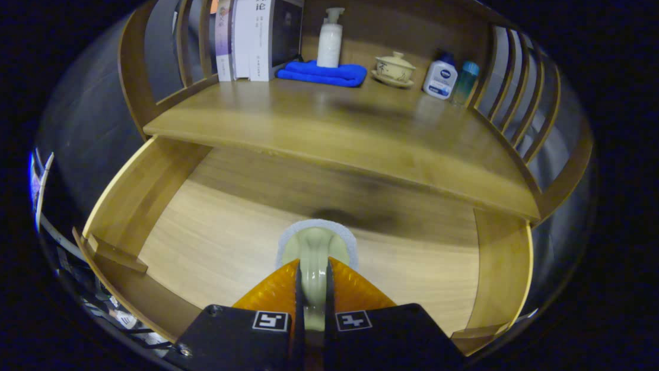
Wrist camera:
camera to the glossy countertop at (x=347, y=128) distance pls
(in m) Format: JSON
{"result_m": 0.164}
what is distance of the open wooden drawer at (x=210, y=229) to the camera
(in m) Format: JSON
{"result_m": 0.197}
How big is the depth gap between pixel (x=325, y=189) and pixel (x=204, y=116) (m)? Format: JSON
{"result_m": 0.095}
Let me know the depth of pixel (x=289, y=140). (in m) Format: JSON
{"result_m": 0.142}
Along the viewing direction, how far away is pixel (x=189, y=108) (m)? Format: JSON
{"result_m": 0.180}
